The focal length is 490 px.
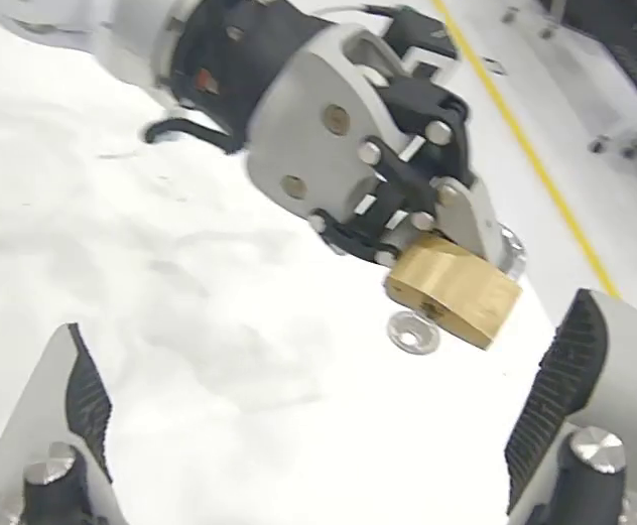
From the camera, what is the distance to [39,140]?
13.75 inches

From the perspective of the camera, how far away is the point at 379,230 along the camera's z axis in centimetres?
20.4

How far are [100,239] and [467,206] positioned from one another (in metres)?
0.252

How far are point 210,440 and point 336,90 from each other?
0.218m

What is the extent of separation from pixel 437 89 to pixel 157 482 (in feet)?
0.809

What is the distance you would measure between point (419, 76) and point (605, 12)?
3234 millimetres

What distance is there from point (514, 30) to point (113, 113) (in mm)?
3354

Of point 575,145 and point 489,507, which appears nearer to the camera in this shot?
point 489,507

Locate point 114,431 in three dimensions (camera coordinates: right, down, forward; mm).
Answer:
(-117, 98, 269)

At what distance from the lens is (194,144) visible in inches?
16.01

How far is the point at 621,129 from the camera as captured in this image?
259.9cm

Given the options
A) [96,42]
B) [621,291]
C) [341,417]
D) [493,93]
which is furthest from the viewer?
[493,93]

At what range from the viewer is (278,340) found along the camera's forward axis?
344 millimetres

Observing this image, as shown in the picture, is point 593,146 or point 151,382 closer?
point 151,382

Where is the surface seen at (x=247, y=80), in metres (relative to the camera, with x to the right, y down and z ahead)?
(-0.025, -0.070, 0.184)

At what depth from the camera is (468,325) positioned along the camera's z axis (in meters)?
0.175

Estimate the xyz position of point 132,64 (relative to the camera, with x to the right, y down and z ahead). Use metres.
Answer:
(-0.073, -0.081, 0.193)

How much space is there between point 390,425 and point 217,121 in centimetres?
24.8

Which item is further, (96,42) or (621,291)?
(621,291)

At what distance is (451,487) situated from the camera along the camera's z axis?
1.117 ft

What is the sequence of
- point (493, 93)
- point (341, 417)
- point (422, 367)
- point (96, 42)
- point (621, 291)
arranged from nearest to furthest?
point (96, 42) < point (341, 417) < point (422, 367) < point (621, 291) < point (493, 93)

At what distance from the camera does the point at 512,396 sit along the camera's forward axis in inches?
16.17

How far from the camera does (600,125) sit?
2889mm
